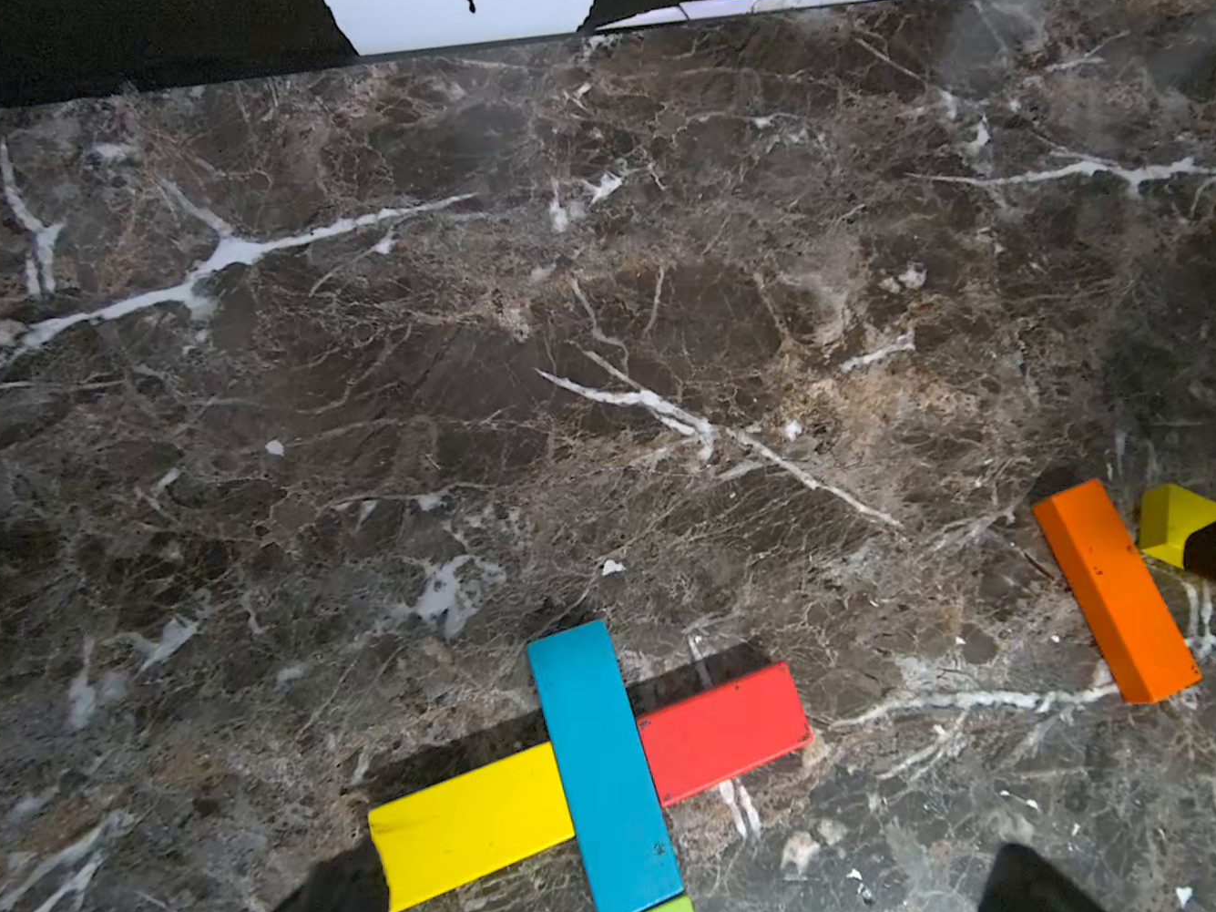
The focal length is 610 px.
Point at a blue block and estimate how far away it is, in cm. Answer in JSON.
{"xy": [624, 847], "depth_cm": 20.3}
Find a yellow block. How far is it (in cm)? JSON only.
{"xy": [490, 817], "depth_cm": 20.0}
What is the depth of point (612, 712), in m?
0.215
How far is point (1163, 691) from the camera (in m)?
0.254
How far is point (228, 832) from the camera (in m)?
0.199
